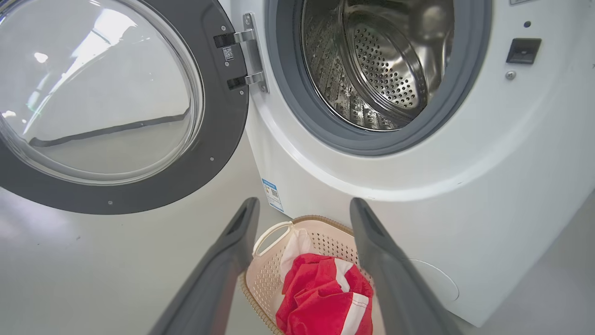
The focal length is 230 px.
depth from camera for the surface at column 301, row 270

roughly 469 millimeters

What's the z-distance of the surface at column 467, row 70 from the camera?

roughly 248 millimeters

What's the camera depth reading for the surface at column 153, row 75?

roughly 371 millimeters

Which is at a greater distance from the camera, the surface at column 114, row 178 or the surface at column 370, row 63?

the surface at column 370, row 63

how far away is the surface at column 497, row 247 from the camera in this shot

roughly 310 millimeters

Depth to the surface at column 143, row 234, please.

roughly 823 millimeters

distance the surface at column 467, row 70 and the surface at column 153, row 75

roughly 451 millimeters

